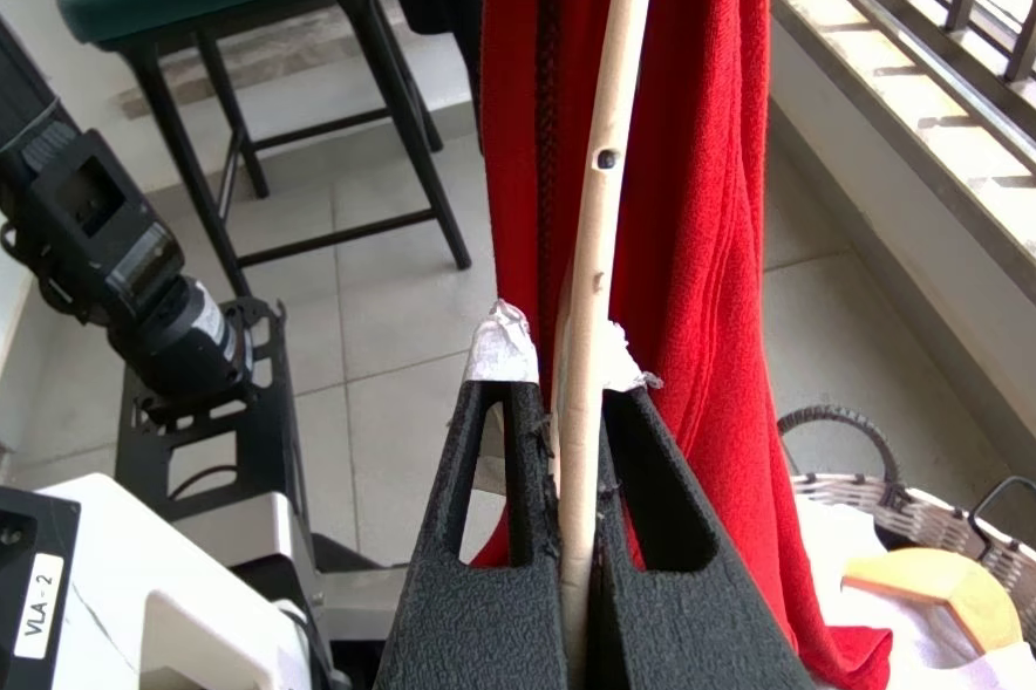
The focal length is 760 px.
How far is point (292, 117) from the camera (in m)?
1.59
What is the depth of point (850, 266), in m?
1.19
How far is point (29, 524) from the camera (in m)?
0.29
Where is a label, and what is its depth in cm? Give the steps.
Pixel: (42, 593)
Edges: (28, 658), (52, 554)
Span in the image = sqrt((52 - 28)^2 + (658 - 554)^2) = 107 px
True span ≈ 3.9 cm
Distance from the camera = focal length * true span / span in the image = 760 * 3.9 / 107 = 27.7 cm
